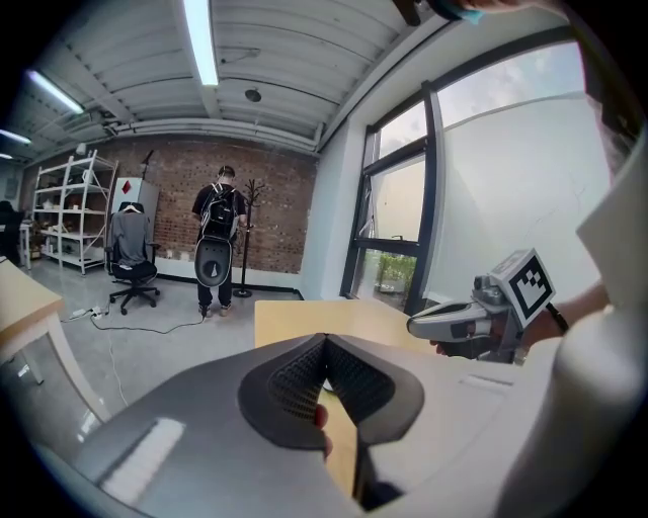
Q1. Hey, which is nearer the camera, pixel (250, 342) or pixel (262, 169)?
A1. pixel (250, 342)

Q2. The backpack seen at (219, 243) vs pixel (312, 294), which is nearer the lens?
A2. the backpack seen at (219, 243)

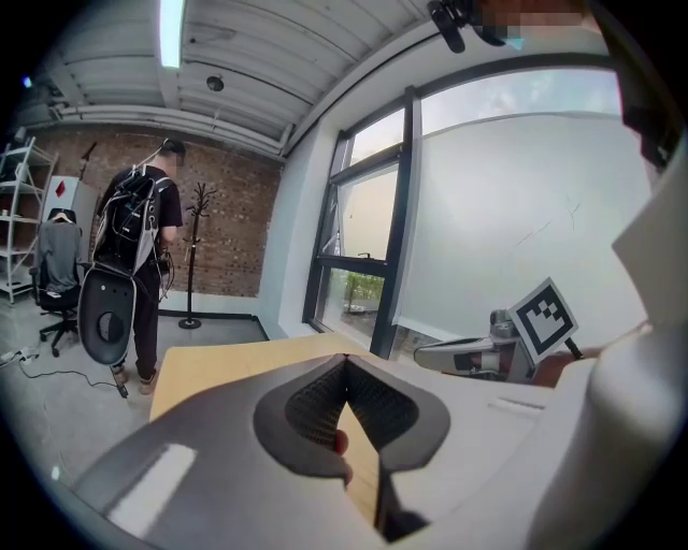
Q3. Hey, which is nearer the camera, pixel (203, 237) or pixel (277, 316)?
A3. pixel (277, 316)

Q4. Pixel (338, 203) vs pixel (464, 208), which is nearer the lens?
A4. pixel (464, 208)

